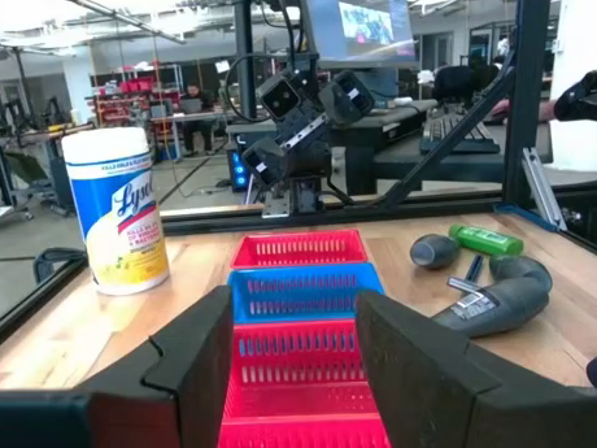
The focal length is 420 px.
Find the real distance, not the image one, between pixel 66,199 and pixel 1,355. Answer in a sentence.
Answer:
Measured in 3D, the distance from pixel 66,199 to pixel 1,355 is 11.7 feet.
Depth check: which is nearer the camera, pixel 188,416 or pixel 208,43? Answer in a sentence.
Answer:
In the depth comparison of pixel 188,416 and pixel 208,43, the closer one is pixel 188,416.
Compared with pixel 66,199, is pixel 1,355 closer to the camera?
Answer:
yes
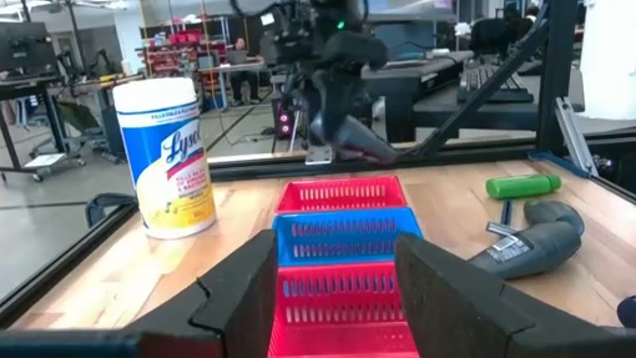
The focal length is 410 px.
Find the real distance, not the image one, between pixel 198,201 and pixel 10,314. Answer in a sentence.
Answer:
Measured in 3D, the distance from pixel 198,201 to pixel 10,314 is 0.7 feet.
Depth check: which is nearer the camera, pixel 30,145 or pixel 590,242? Answer in a sentence.
Answer:
In the depth comparison of pixel 30,145 and pixel 590,242, the closer one is pixel 590,242.
Compared with pixel 10,314, is pixel 4,14 closer to the camera?
Answer:
no
